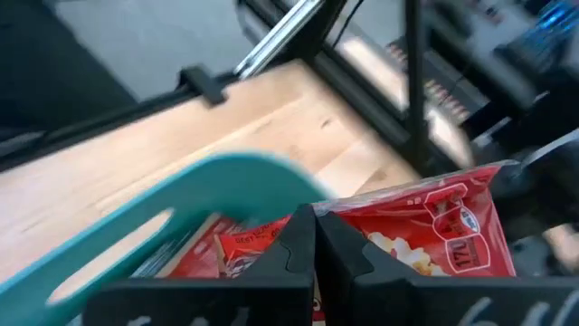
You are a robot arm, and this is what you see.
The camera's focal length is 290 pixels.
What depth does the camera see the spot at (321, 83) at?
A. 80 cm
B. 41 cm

B

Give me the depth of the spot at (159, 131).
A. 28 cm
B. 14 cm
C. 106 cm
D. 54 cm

A

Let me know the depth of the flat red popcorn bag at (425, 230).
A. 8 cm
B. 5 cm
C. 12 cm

C

